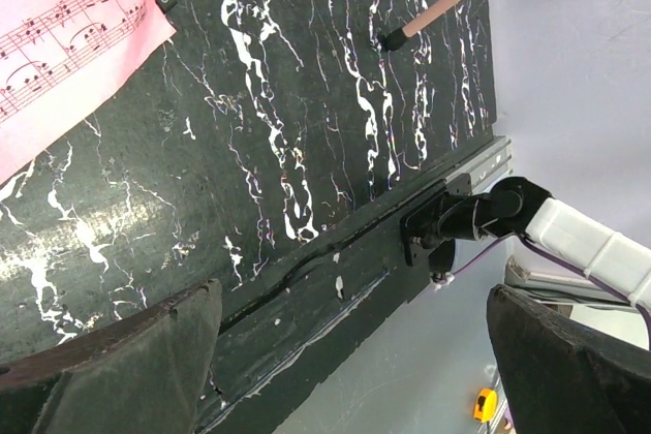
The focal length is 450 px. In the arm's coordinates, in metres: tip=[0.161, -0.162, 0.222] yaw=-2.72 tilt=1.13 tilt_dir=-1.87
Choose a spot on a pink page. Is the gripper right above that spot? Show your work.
Pink page: pixel (39, 43)
Where the gripper would land: (78, 237)
Gap right in the image ≈ -0.023 m
Gap up in the image ≈ 0.103 m
Image right, in the arm's axes = (cos(yaw), sin(yaw)) = (cos(-2.72), sin(-2.72)) = (-0.912, -0.409)
Image up, in the arm's axes = (-sin(yaw), cos(yaw)) = (0.409, -0.912)
Move = gap right × image right + gap up × image up = -0.023 × (-0.912, -0.409) + 0.103 × (0.409, -0.912) = (0.063, -0.085) m
Target = tip + move = (0.161, -0.162) + (0.063, -0.085) = (0.224, -0.247) m
Length of the move = √(0.063² + (-0.085)²) = 0.106 m
Lined up (within 0.02 m)? 0.106 ≥ 0.02, so no
